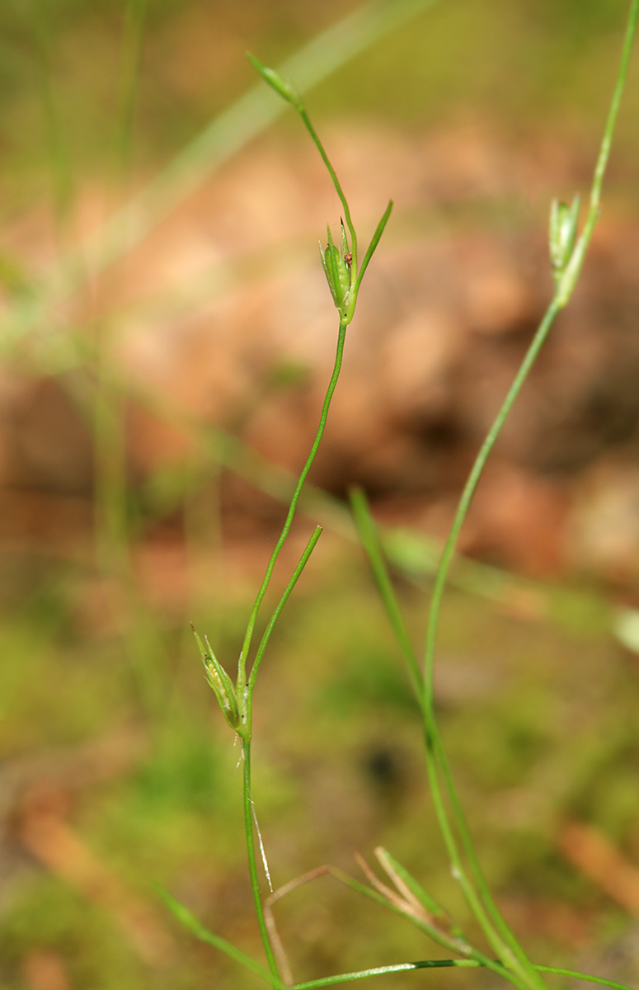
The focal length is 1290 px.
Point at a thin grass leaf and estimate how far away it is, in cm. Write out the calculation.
Pixel: (385, 581)
Edges: (353, 488), (420, 700)
Apparent size = √((420 − 353)² + (700 − 488)²) = 222 px
Real size ≈ 1.2 cm
Depth = focal length × real size ÷ apparent size = 1290 × 1.2 ÷ 222 = 7.0 cm
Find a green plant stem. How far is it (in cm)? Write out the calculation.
Pixel: (288, 516)
Edges: (249, 737), (345, 323)
Apparent size = √((345 − 249)² + (737 − 323)²) = 425 px
Real size ≈ 1.9 cm
Depth = focal length × real size ÷ apparent size = 1290 × 1.9 ÷ 425 = 5.8 cm
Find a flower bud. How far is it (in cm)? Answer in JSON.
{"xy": [338, 271], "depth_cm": 6.0}
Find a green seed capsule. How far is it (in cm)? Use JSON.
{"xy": [219, 683], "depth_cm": 6.0}
